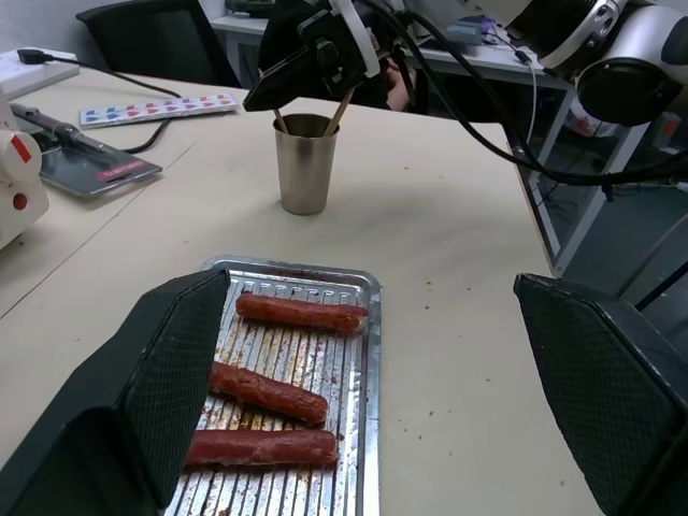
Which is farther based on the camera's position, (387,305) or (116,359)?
(387,305)

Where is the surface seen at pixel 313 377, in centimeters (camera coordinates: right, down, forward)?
(-2.0, 8.0, 28.7)

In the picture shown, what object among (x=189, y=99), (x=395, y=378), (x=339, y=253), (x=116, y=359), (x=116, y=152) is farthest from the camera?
(x=189, y=99)

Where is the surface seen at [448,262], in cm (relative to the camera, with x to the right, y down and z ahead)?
(10.0, 0.2, 39.8)

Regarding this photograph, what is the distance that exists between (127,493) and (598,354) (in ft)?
0.26

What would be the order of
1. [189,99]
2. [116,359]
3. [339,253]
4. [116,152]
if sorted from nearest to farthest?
[116,359] → [339,253] → [116,152] → [189,99]

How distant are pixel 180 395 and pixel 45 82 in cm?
79.1

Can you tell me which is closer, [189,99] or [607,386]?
[607,386]

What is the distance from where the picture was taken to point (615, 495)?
0.07m

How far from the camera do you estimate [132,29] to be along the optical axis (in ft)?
2.81

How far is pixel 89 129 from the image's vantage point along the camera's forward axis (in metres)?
0.56

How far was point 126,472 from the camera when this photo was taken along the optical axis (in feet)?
0.20

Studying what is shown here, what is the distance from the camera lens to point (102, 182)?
438 mm

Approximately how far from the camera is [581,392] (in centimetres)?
7.4

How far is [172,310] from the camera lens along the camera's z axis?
7.2cm

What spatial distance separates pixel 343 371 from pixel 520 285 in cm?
21.0

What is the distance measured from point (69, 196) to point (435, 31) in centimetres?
39.5

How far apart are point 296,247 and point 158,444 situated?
33.9 centimetres

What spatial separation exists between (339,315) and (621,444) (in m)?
0.26

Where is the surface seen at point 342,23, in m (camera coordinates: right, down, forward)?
(0.000, -0.167, 0.295)

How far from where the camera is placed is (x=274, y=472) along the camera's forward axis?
9.45 inches

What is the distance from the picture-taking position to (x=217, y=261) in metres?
0.37

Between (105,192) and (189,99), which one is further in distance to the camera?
(189,99)
